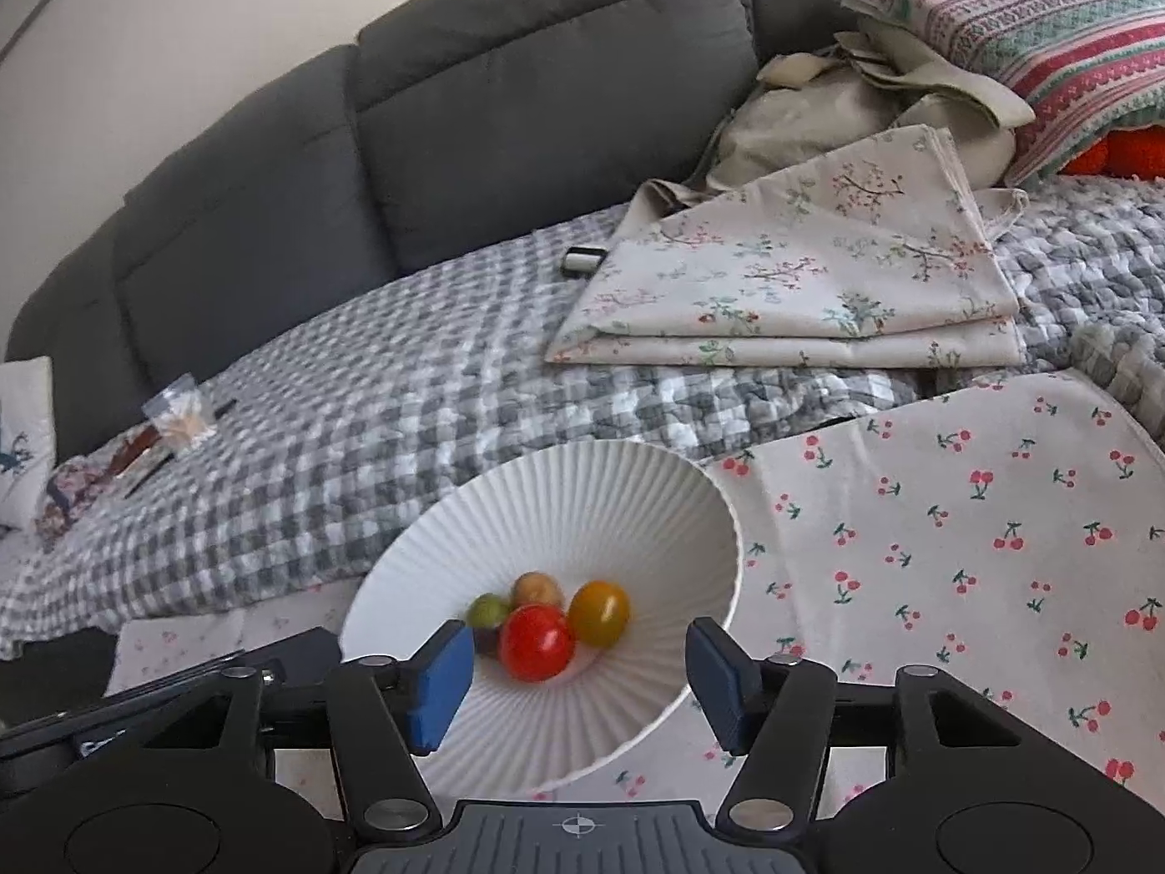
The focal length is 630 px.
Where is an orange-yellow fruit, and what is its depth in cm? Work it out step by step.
Location: (600, 613)
Opposite edges: (584, 644), (614, 583)
Apparent size = sqrt((614 - 584)^2 + (644 - 583)^2) = 68 px
Actual size ≈ 3.3 cm
Distance = focal length * actual size / apparent size = 630 * 3.3 / 68 = 30.6 cm
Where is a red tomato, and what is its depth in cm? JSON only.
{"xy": [535, 641], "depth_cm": 28.2}
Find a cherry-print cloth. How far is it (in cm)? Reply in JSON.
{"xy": [996, 531], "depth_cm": 24.3}
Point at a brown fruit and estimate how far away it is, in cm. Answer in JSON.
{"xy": [537, 587], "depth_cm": 31.5}
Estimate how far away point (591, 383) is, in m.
0.398
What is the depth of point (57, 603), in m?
0.555
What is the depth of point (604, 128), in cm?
68.5
